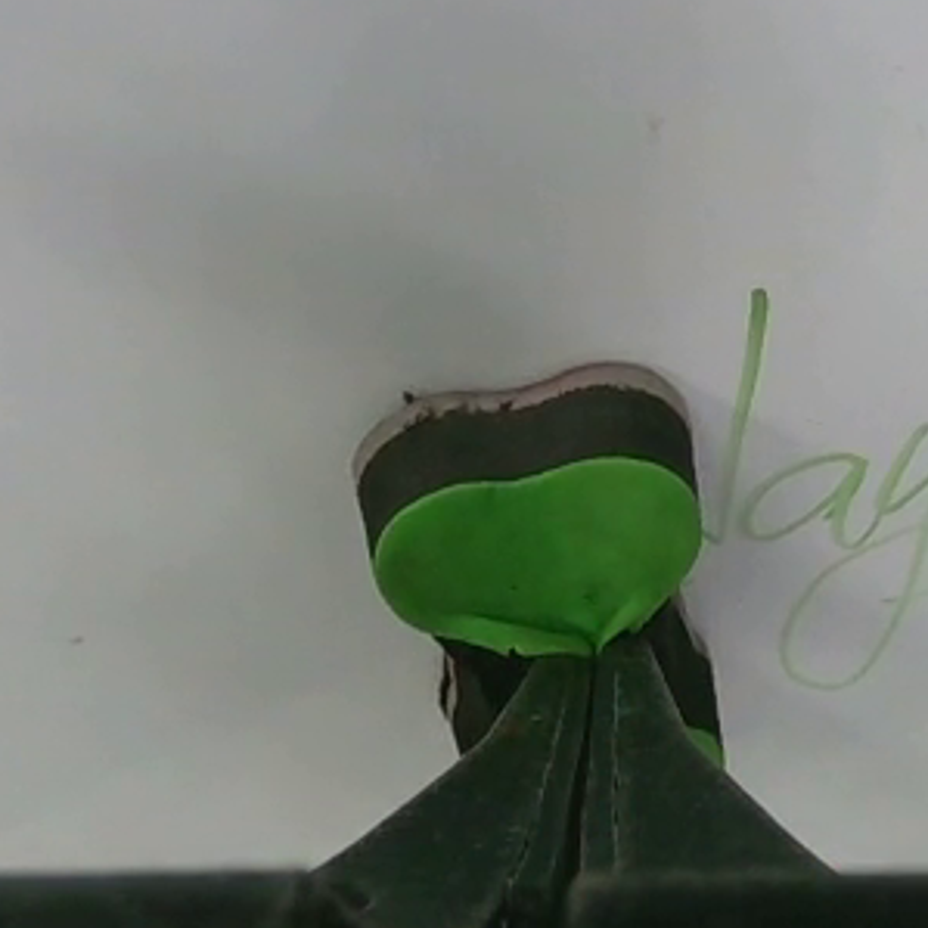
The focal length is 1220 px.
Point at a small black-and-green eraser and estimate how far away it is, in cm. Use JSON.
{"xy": [535, 526], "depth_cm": 13.3}
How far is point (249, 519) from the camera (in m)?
0.15
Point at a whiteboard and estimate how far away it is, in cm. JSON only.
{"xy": [141, 110], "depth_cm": 11.0}
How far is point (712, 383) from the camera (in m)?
0.14
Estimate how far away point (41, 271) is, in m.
0.12
